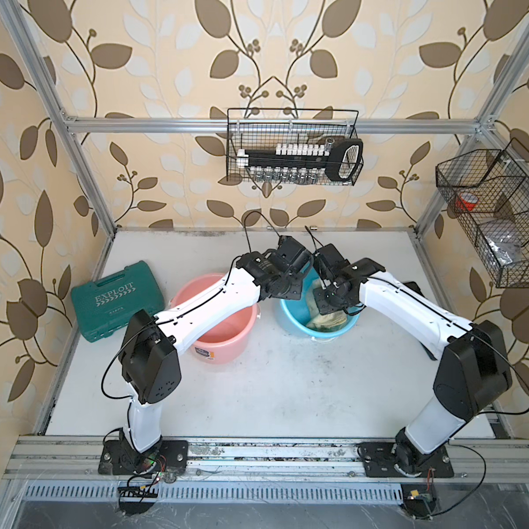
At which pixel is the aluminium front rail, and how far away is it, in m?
(524, 451), 0.779 m
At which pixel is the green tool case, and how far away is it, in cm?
(103, 306), 96.2 cm
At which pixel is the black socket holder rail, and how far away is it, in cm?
(305, 163), 87.1 cm
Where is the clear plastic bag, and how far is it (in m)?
(506, 246), 0.738 m
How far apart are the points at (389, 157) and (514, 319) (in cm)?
57.3
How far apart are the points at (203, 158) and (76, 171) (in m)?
0.409
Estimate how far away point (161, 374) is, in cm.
45.8
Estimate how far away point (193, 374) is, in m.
0.889
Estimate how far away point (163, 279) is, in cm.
108.3
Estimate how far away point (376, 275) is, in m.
0.603
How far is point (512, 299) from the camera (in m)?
0.882
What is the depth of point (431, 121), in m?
0.938
